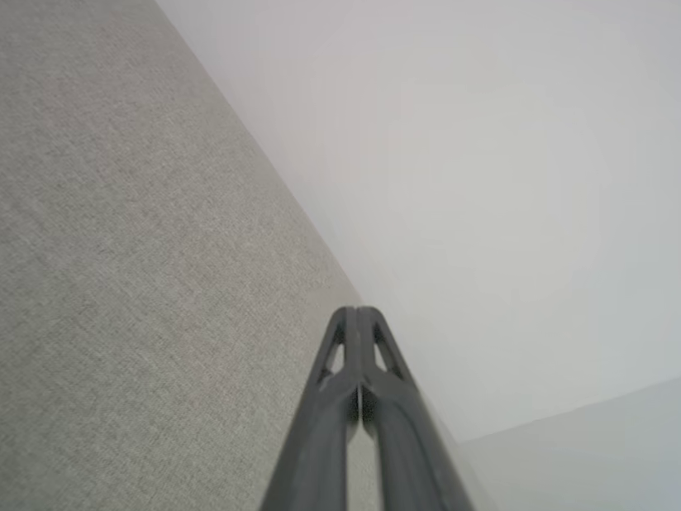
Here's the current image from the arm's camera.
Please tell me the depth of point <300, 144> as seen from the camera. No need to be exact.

62 cm

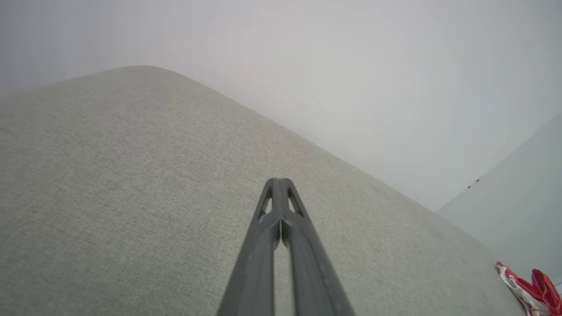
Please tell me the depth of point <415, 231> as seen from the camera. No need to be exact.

40 cm

